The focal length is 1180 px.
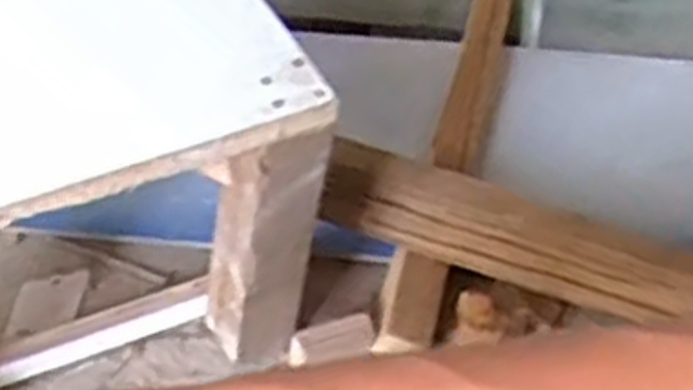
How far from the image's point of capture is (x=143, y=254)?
0.762m

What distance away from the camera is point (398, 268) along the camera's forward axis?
2.489 ft

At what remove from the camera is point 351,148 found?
73.9 cm

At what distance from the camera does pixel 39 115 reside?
63.9cm

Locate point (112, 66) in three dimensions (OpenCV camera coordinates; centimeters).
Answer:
(-12.8, -7.0, 63.7)

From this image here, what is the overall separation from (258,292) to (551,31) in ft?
1.369

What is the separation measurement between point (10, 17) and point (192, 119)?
6.03 inches

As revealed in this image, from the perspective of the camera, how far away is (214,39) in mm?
615

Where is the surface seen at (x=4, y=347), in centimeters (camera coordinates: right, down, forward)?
(-20.8, 9.3, 70.4)

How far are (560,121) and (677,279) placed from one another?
192mm

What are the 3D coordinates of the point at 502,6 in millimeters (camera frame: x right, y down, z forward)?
(113, -137, 875)

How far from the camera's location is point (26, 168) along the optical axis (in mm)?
621

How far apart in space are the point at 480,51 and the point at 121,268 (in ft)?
0.984

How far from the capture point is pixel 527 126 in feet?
2.960

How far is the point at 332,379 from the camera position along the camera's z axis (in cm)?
36.6

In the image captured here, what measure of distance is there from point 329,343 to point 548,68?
31.7 centimetres

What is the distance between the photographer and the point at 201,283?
0.724 meters

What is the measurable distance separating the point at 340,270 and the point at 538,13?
12.32 inches

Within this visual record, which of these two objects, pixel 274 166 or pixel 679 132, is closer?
pixel 274 166
